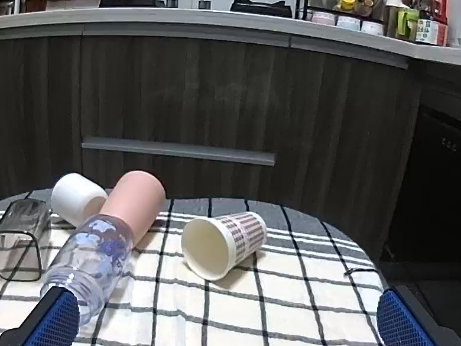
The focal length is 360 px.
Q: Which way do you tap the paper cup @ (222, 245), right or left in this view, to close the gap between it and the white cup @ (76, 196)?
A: left
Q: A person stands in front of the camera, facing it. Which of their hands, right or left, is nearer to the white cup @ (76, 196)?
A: right
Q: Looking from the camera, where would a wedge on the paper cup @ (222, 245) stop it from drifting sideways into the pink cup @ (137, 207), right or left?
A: left
